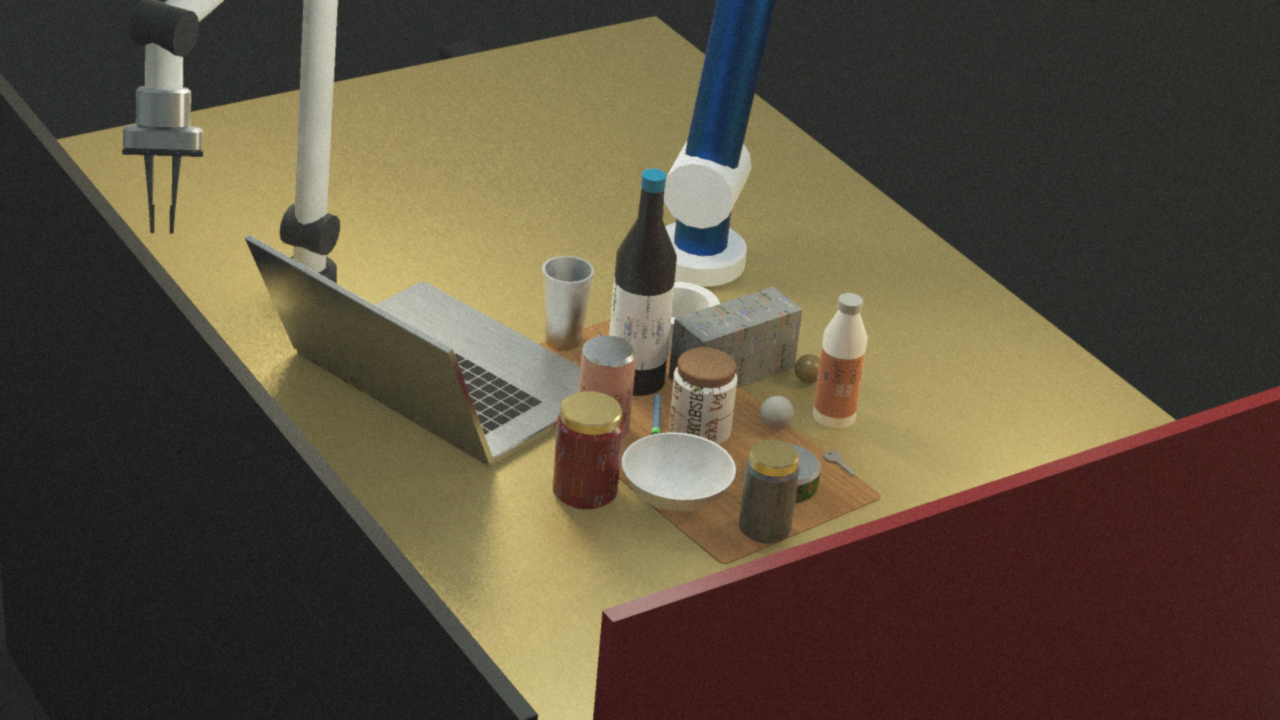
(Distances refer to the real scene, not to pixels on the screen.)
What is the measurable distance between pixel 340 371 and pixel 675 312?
1.547 feet

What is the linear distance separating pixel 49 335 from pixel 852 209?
1.144 meters

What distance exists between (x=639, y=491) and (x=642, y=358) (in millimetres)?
255

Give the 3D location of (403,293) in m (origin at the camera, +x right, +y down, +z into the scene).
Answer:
(-0.313, -0.088, 3.447)

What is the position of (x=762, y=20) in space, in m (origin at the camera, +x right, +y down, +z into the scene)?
(0.157, -0.436, 3.349)

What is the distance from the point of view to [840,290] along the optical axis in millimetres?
3564

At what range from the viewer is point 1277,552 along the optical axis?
10.220ft

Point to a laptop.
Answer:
(419, 364)

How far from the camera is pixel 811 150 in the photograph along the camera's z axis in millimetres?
3891

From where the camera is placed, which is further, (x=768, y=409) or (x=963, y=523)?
(x=768, y=409)

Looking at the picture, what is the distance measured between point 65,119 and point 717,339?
2.780m

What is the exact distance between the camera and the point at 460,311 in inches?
134.70

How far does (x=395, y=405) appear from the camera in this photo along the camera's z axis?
322.6cm

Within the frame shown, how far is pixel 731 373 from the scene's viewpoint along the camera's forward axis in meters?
3.182

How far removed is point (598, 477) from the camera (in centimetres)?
307.3

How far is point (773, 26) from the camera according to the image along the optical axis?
630.4 centimetres

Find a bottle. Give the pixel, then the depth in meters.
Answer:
(841, 365), 3.235 meters

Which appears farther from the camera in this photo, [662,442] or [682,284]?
[682,284]
